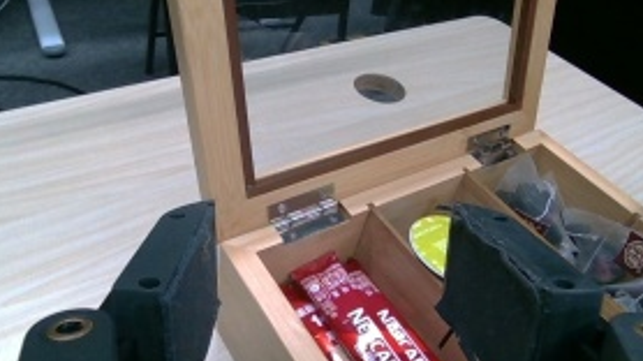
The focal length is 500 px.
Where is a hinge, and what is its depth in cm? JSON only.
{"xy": [306, 214], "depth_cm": 24.7}
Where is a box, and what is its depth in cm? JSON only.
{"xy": [412, 167], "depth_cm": 27.6}
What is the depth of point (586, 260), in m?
0.27
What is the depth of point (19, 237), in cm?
30.4
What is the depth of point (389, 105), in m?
0.26
